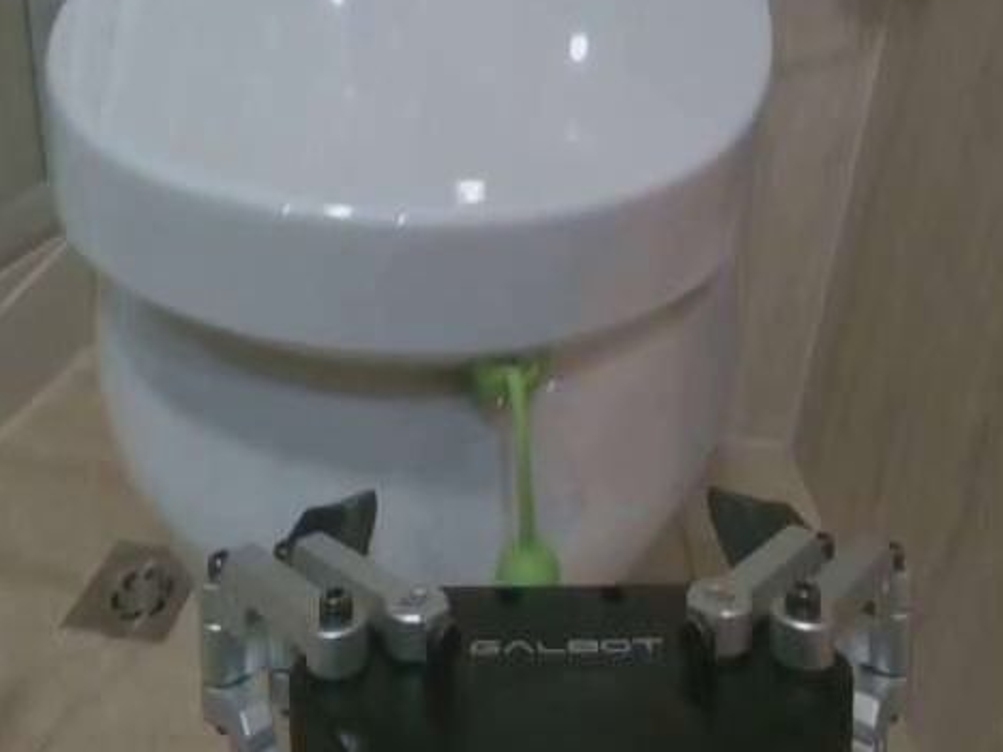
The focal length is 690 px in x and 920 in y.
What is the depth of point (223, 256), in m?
0.200
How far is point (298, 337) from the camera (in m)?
0.200
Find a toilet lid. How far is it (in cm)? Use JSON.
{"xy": [328, 161], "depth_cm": 20.9}
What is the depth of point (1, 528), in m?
0.630
